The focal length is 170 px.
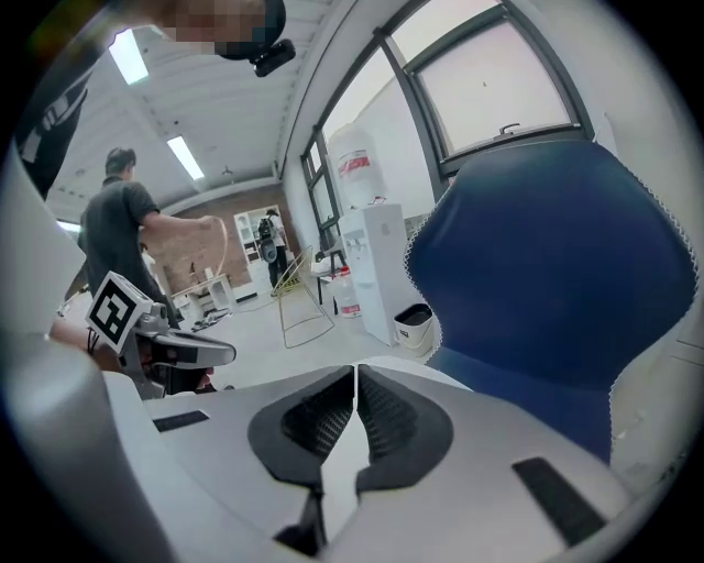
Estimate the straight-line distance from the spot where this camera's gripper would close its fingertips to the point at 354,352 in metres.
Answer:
1.084

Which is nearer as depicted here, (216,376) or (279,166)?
(216,376)

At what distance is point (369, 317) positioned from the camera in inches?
44.73

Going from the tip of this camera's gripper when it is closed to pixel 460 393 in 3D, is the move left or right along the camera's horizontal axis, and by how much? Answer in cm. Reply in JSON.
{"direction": "right", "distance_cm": 5.6}

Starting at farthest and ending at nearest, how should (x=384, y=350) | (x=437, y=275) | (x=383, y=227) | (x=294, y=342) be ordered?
(x=294, y=342), (x=384, y=350), (x=383, y=227), (x=437, y=275)

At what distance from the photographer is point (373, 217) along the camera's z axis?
2.713 ft

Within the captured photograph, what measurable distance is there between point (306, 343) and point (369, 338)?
0.556m

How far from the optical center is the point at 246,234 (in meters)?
3.309

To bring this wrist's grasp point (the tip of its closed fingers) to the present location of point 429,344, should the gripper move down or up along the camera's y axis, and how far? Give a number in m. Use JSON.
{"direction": "down", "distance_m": 0.293}

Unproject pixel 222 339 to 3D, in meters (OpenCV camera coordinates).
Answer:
(-1.767, 0.740, 1.793)

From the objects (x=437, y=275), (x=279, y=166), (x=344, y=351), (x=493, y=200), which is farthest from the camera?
(x=279, y=166)

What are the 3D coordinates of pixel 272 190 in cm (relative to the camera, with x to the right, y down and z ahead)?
(-203.6, -225.6, 347.7)

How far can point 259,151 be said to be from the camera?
2491 millimetres

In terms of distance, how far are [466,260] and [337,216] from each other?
2.511m

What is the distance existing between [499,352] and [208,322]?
3.657 m

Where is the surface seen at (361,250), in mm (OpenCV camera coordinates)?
(30, -189, 927)

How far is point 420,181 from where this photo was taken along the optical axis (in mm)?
1158

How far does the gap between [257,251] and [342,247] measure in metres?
2.782

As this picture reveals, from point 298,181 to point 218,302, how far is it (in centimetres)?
307.2

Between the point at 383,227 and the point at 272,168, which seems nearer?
the point at 383,227

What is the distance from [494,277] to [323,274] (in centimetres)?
161.3

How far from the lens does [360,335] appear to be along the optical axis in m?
1.269

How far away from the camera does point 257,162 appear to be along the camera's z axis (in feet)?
9.318

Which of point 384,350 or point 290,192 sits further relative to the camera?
point 290,192

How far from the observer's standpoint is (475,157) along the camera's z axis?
22.6 centimetres

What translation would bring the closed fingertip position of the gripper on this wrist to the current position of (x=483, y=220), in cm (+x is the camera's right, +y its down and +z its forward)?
(20.8, -15.3, 10.9)

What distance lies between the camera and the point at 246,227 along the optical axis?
327.8 centimetres
